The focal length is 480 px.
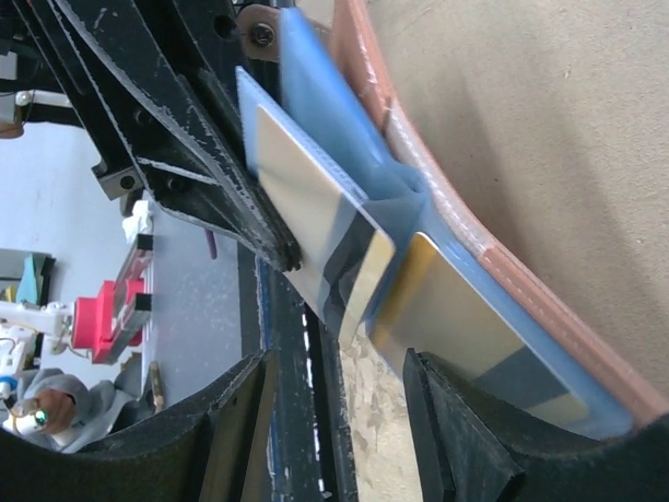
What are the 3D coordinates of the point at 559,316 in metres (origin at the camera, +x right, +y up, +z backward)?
(0.047, -0.014, -0.097)

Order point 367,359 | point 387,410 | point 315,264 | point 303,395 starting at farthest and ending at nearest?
point 303,395 → point 367,359 → point 387,410 → point 315,264

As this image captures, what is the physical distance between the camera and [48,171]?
2.990m

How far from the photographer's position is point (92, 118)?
0.620 ft

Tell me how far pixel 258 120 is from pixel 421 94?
0.146 meters

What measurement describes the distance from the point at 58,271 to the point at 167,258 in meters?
2.479

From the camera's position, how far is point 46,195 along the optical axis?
293.3 cm

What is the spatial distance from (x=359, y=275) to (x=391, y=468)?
0.156 metres

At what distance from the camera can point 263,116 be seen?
12.6 cm

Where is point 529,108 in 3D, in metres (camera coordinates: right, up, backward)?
(0.079, 0.057, -0.190)

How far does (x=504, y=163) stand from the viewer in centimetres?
19.8

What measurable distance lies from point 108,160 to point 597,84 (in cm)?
19.0

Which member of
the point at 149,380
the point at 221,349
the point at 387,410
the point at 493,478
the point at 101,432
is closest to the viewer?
the point at 493,478

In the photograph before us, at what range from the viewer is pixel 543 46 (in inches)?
7.34

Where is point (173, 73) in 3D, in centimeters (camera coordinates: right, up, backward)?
(-5.2, 5.7, -15.4)

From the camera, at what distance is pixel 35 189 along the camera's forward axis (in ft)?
9.569

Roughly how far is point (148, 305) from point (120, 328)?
0.541 ft

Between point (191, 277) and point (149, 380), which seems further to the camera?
point (149, 380)

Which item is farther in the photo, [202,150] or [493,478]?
[202,150]

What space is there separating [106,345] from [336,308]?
3.272ft

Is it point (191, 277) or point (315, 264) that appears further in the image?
point (191, 277)

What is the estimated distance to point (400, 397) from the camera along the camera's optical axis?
0.241 metres

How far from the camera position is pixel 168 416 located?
91mm
